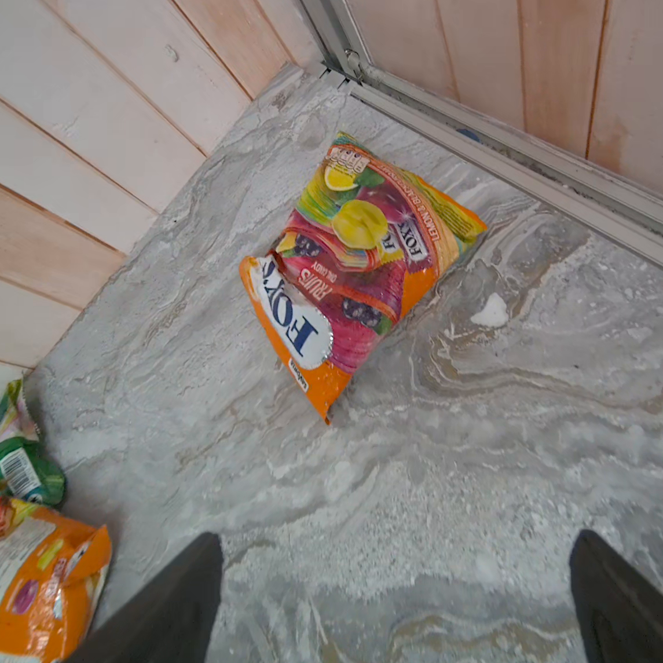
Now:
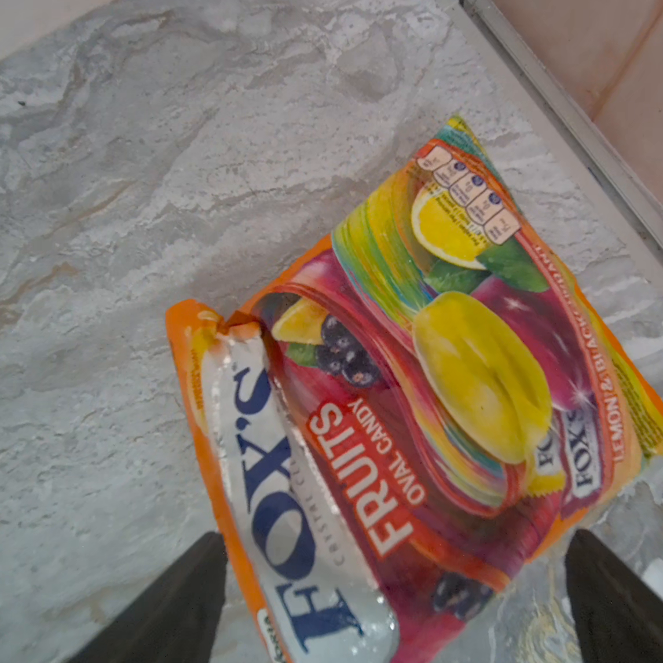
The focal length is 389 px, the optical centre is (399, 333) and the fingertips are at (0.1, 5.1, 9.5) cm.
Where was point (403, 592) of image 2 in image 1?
[331, 311]
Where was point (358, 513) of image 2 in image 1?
[311, 292]
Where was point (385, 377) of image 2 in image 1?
[322, 247]
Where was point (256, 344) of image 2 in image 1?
[270, 257]
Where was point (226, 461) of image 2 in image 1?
[264, 303]
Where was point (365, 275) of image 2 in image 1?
[310, 212]
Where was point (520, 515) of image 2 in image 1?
[382, 272]
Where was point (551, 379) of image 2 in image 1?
[386, 212]
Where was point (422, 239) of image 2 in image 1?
[330, 186]
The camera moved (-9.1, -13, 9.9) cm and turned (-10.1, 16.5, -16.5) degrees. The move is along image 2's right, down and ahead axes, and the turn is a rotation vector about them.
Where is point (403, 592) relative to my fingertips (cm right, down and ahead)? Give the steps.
In image 1: (331, 311)
Lens distortion: small
Corrected for the turn = (331, 311) rotated by (10.1, -16.5, 16.5) degrees = (224, 197)
Parallax in y = 197 − 592 = -395 px
Pixels from centre = 197 − 333 = -136 px
Depth = (focal length × move down − pixels from centre × move ahead) / parallax = (389 × (-13) − (-136) × 9.9) / (-395) = (-5057 − (-1346.4)) / (-395) = -3710.6 / (-395) = 9.4 cm
Right of the camera ≈ 0.1 cm
Down from the camera ≈ 5.8 cm
From the fingertips = (right, down, depth) − fingertips = (0.1, 5.8, 9.4) − (0.1, 5.1, 9.5) = (0.0, 0.7, -0.1) cm
If I closed now, would that point be between the fingertips? yes
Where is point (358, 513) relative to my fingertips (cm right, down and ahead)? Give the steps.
In image 1: (311, 292)
Lens distortion: small
Corrected for the turn = (311, 292) rotated by (10.1, -16.5, 16.5) degrees = (205, 167)
Parallax in y = 167 − 513 = -346 px
Pixels from centre = 167 − 333 = -166 px
Depth = (focal length × move down − pixels from centre × move ahead) / parallax = (389 × (-13) − (-166) × 9.9) / (-346) = (-5057 − (-1643.4)) / (-346) = -3413.6 / (-346) = 9.9 cm
Right of the camera ≈ -1.0 cm
Down from the camera ≈ 4.3 cm
From the fingertips = (right, down, depth) − fingertips = (-1.0, 4.3, 9.9) − (0.1, 5.1, 9.5) = (-1.1, -0.8, 0.4) cm
If I closed now, would that point be between the fingertips? maybe
